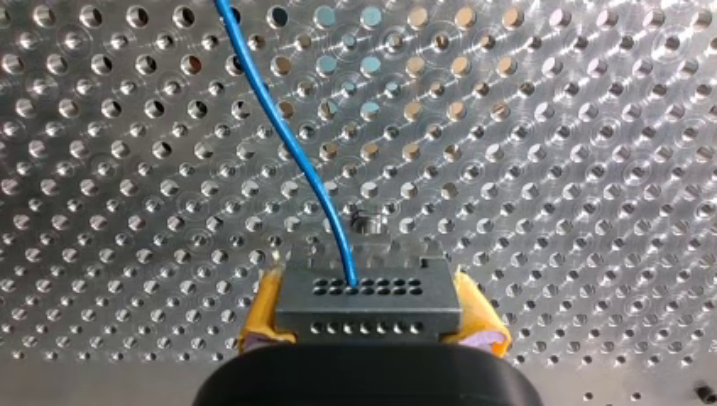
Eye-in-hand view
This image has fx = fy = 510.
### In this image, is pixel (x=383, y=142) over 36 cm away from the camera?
no

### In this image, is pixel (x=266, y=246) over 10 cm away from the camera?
yes

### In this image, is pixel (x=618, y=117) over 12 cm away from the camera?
yes

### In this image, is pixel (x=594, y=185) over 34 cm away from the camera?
no

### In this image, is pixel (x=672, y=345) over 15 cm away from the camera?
yes

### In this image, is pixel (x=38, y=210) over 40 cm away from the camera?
no

